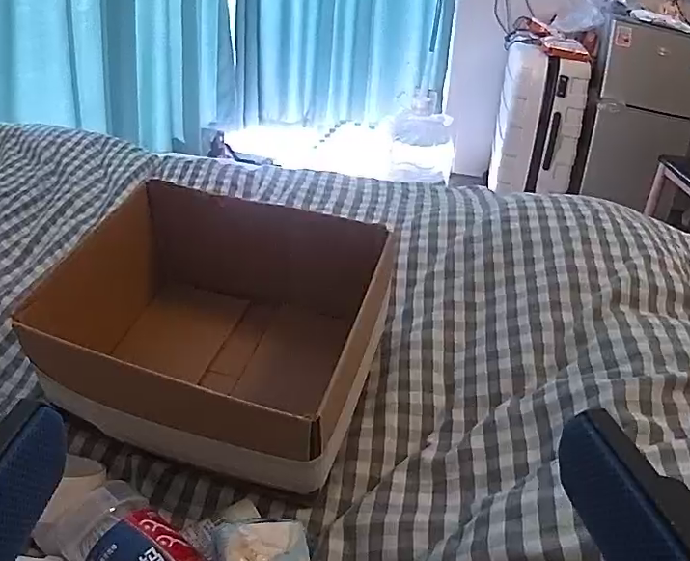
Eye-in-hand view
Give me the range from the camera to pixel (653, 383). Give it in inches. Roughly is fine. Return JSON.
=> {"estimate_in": 14}
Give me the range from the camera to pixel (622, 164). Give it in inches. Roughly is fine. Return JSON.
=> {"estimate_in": 77}
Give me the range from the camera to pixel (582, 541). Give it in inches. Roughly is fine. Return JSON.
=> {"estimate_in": 10}
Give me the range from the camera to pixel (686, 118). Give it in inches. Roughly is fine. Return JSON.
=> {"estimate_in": 72}
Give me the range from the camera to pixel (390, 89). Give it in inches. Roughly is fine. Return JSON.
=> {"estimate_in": 98}
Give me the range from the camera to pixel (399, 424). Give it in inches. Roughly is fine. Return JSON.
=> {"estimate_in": 17}
